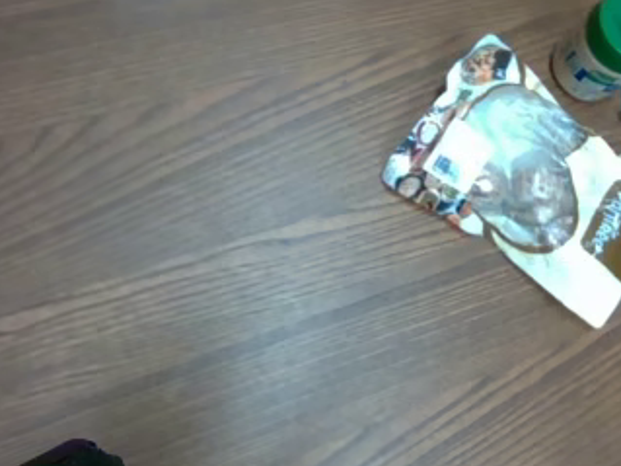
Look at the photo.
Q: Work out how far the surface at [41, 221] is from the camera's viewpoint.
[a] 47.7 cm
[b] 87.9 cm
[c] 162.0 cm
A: a
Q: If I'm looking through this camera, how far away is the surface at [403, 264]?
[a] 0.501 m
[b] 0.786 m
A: a
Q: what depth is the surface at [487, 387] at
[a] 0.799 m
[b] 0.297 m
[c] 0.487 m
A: c
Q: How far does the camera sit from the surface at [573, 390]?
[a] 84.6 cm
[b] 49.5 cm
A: b
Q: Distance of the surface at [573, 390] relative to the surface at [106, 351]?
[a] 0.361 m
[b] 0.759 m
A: a
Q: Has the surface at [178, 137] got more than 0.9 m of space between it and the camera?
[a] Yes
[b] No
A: b
